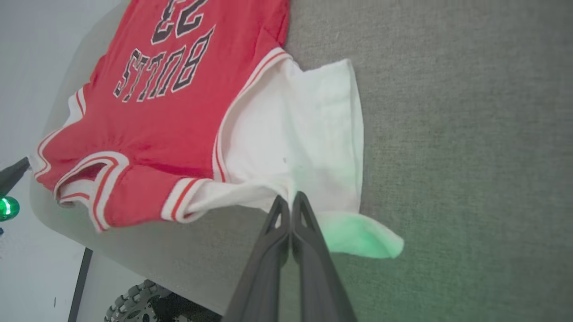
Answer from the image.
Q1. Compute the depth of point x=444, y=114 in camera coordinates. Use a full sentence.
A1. Looking through the camera, point x=444, y=114 is about 0.128 m away.

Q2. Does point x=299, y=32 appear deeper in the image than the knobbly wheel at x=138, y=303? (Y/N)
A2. N.

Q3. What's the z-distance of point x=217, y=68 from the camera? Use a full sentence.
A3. The camera is separated from point x=217, y=68 by 0.210 m.

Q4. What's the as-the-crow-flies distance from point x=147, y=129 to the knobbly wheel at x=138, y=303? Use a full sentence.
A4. Point x=147, y=129 and the knobbly wheel at x=138, y=303 sit about 0.460 m from each other.

